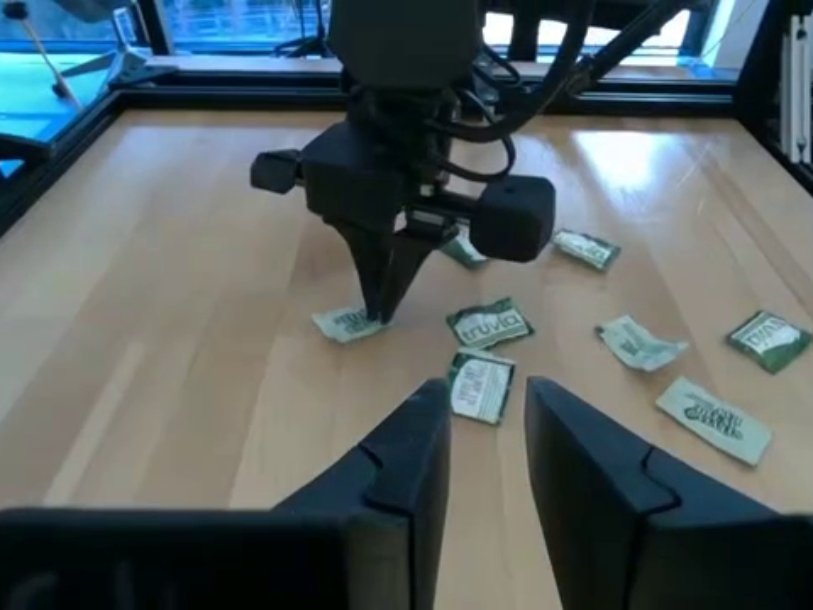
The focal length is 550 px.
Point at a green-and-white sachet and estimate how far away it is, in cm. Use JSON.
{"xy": [644, 353], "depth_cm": 35.7}
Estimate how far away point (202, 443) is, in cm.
29.9
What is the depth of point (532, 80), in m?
0.65
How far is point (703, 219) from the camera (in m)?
0.48
